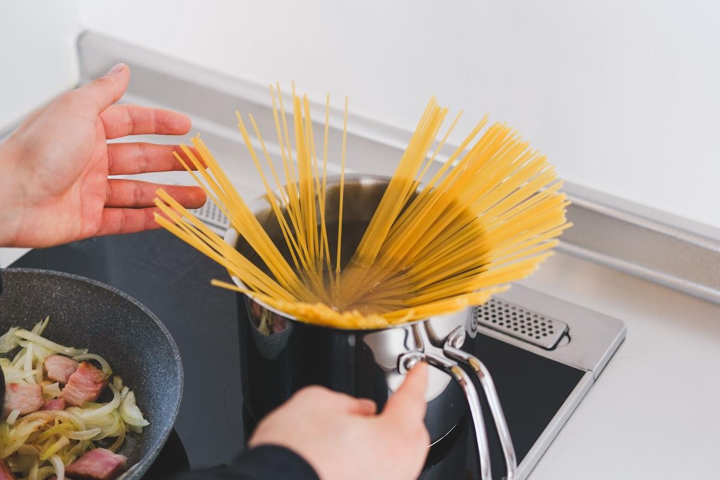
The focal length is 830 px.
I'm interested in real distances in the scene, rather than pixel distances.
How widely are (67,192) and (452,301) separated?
46 cm

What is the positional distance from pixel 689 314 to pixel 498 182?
361 mm

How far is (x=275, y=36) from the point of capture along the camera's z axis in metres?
1.13

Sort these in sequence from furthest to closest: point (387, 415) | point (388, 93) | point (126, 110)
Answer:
1. point (388, 93)
2. point (126, 110)
3. point (387, 415)

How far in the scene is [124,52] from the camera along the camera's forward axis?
1.24m

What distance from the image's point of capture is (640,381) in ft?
2.98

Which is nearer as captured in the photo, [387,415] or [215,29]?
[387,415]

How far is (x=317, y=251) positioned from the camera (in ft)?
2.71

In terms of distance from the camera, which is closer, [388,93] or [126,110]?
[126,110]

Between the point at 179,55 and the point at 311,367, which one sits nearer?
the point at 311,367

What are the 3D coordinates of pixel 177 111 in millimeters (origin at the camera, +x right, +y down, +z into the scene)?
(-272, -192, 1243)

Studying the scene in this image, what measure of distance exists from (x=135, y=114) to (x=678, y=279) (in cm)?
67

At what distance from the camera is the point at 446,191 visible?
800mm

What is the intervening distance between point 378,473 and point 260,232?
10.8 inches

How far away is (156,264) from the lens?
1.04 metres

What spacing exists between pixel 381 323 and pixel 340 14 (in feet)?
1.84

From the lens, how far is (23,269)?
87 cm

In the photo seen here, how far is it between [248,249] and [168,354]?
13 centimetres

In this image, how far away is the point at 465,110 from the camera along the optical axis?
3.45 ft

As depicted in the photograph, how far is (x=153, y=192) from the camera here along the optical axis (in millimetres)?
944

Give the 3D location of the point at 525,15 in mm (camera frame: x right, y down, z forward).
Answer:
(188, -254, 946)

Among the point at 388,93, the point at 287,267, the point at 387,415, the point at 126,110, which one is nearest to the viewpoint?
the point at 387,415

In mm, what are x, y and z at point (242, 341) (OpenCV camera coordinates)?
(-108, 93, 765)
